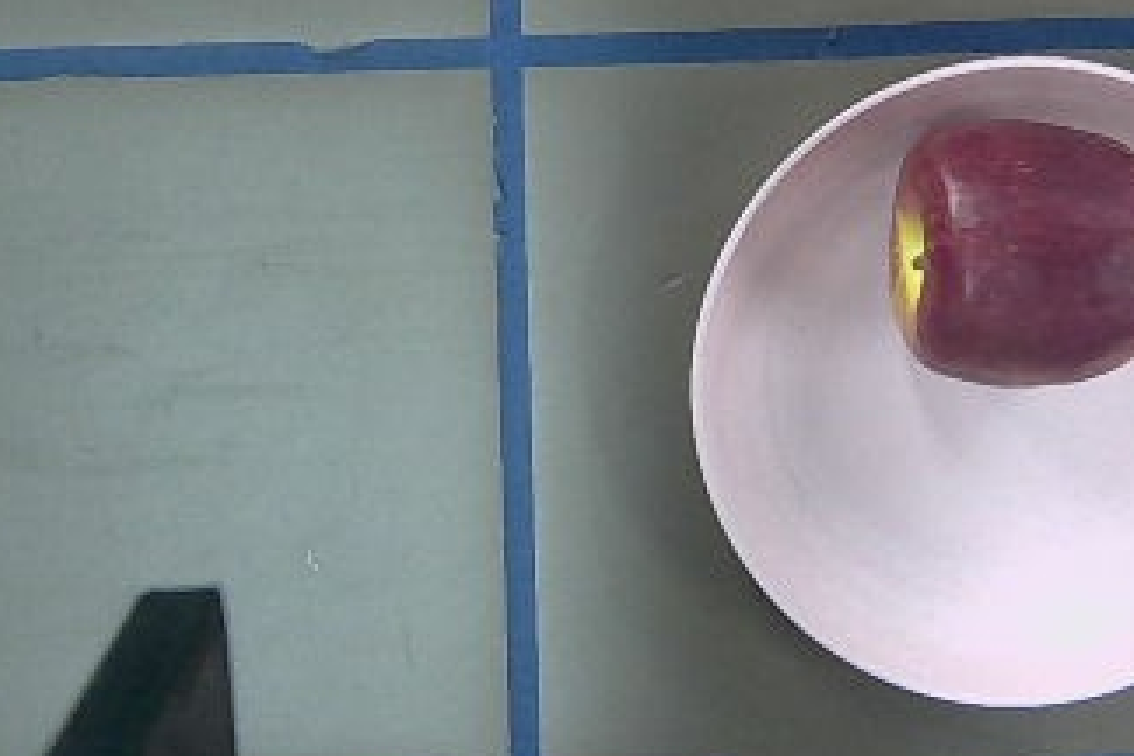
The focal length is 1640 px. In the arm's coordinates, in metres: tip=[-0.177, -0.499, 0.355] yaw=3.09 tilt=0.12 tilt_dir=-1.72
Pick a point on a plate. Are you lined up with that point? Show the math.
Plate: at (992, 561)
Spot straight below the gripper: (649, 265)
Offset right in the picture ≈ 0.106 m
Offset up in the picture ≈ -0.095 m
Picture right, in the arm's axes = (cos(yaw), sin(yaw)) = (cos(3.09), sin(3.09)) = (-0.999, 0.052)
Picture up, in the arm's axes = (-sin(yaw), cos(yaw)) = (-0.052, -0.999)
Move = offset right × picture right + offset up × picture up = 0.106 × (-0.999, 0.052) + (-0.095) × (-0.052, -0.999) = (-0.101, 0.100) m
Goal = tip + move = (-0.177, -0.499) + (-0.101, 0.100) = (-0.278, -0.399) m
Length of the move = √((-0.101)² + 0.100²) = 0.142 m
Lined up (within 0.02 m)? 0.142 ≥ 0.02, so no
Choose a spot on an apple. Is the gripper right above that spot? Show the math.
Apple: at (1034, 253)
Spot straight below the gripper: (649, 265)
Offset right in the picture ≈ 0.100 m
Offset up in the picture ≈ 0.010 m
Picture right, in the arm's axes = (cos(yaw), sin(yaw)) = (cos(3.09), sin(3.09)) = (-0.999, 0.052)
Picture up, in the arm's axes = (-sin(yaw), cos(yaw)) = (-0.052, -0.999)
Move = offset right × picture right + offset up × picture up = 0.100 × (-0.999, 0.052) + 0.010 × (-0.052, -0.999) = (-0.100, -0.005) m
Goal = tip + move = (-0.177, -0.499) + (-0.100, -0.005) = (-0.277, -0.504) m
Length of the move = √((-0.100)² + (-0.005)²) = 0.100 m
Lined up (within 0.02 m)? 0.100 ≥ 0.02, so no
